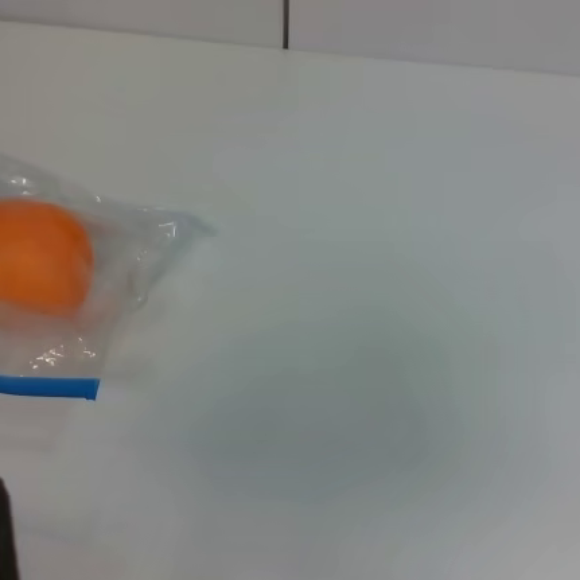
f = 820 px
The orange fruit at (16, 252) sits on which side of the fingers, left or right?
left
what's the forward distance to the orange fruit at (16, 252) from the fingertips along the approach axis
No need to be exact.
13 in
